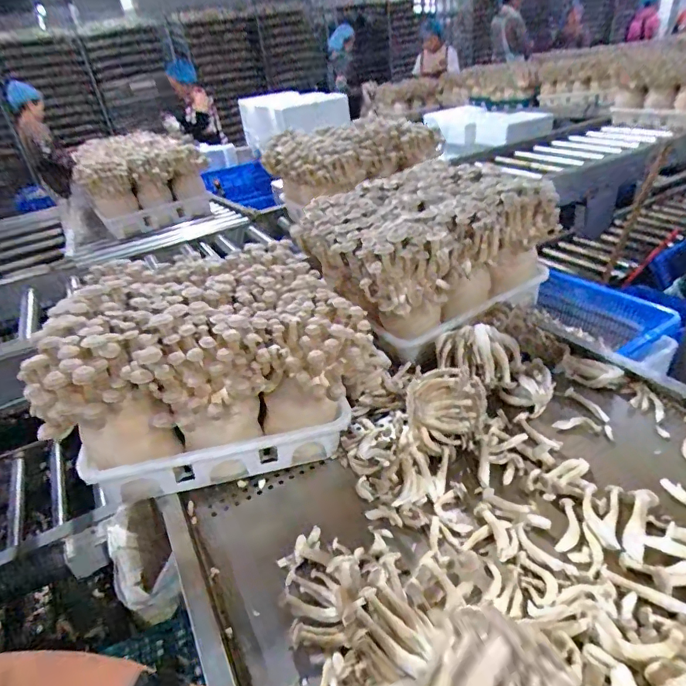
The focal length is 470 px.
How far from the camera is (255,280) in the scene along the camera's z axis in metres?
0.882

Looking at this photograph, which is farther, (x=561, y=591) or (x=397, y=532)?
(x=397, y=532)

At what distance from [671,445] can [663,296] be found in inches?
67.51

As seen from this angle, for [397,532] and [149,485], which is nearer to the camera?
[397,532]

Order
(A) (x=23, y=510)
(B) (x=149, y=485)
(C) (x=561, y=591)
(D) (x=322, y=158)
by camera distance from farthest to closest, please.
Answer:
1. (A) (x=23, y=510)
2. (D) (x=322, y=158)
3. (B) (x=149, y=485)
4. (C) (x=561, y=591)

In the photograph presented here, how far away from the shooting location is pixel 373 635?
50.7cm

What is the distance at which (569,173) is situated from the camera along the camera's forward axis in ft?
6.364

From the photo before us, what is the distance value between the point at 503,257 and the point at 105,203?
5.888ft

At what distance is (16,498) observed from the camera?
197.1 centimetres

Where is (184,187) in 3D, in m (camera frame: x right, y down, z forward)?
(-0.684, -0.672, 2.041)

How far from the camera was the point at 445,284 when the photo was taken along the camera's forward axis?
970 millimetres

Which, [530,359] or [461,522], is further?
[530,359]

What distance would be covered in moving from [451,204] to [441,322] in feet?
0.822

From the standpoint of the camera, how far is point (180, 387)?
69.3cm

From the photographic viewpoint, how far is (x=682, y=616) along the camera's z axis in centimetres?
55.7

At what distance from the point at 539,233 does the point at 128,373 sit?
34.78 inches

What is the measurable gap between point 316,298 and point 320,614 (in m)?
0.483

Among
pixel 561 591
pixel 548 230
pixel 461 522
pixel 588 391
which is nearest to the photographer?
pixel 561 591

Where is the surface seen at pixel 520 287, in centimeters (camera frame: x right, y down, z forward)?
(42.8, -13.5, 113.7)

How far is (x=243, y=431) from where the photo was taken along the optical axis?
830mm

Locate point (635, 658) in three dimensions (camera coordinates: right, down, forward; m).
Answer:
(0.313, 0.337, 0.503)

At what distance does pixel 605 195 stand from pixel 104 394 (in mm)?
2150

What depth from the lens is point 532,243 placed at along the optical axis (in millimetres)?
1080
